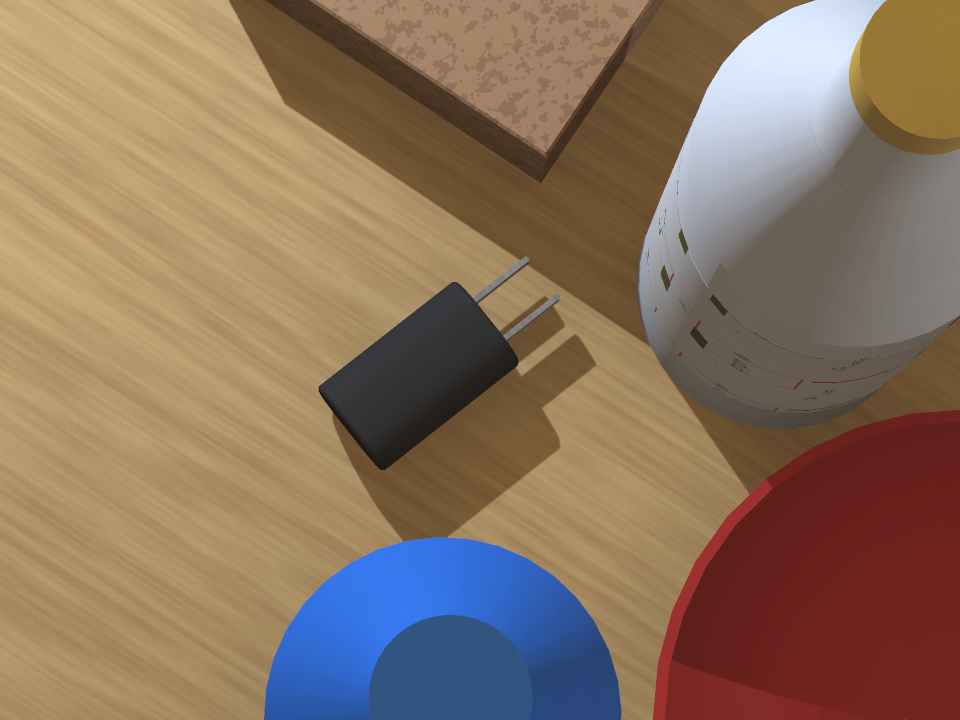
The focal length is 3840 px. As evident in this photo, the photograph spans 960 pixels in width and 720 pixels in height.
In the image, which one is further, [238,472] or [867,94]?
[238,472]

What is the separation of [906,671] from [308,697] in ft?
0.836

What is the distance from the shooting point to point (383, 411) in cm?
98.8

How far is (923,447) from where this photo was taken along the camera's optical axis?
978mm

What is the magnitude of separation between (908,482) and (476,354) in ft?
0.381

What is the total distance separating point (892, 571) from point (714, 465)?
0.178 feet

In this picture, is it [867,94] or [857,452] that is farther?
[857,452]

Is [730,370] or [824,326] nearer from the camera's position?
[824,326]

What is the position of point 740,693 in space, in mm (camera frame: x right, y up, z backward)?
(67, -86, -990)

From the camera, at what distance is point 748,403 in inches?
38.19

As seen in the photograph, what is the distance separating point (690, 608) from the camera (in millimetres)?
963

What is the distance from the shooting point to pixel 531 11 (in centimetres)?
98.2

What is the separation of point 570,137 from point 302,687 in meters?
0.259

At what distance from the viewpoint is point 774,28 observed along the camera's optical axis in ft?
2.717

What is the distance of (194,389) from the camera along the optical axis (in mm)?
1010

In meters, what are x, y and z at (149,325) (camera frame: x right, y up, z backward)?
(-0.087, 0.009, -1.012)

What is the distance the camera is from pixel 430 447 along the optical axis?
3.311 feet
